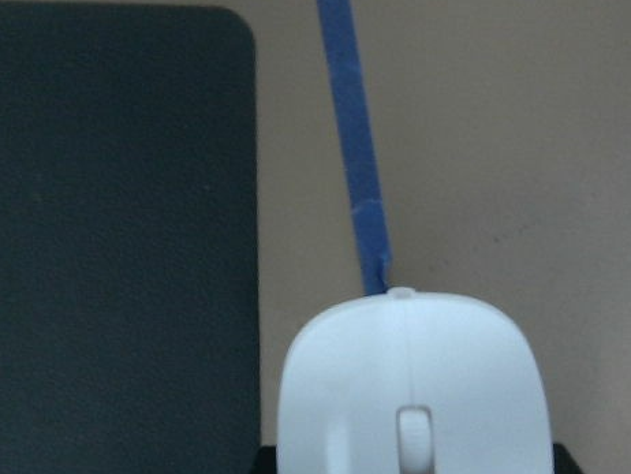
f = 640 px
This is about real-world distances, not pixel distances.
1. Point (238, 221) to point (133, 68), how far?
5.4 cm
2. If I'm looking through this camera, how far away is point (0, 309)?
19.4 cm
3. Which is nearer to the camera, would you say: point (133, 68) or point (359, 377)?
point (359, 377)
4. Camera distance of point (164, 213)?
19.3 cm
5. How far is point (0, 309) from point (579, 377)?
18.0 cm
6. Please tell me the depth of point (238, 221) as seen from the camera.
19.4 cm
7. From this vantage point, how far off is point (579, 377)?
20.0 cm
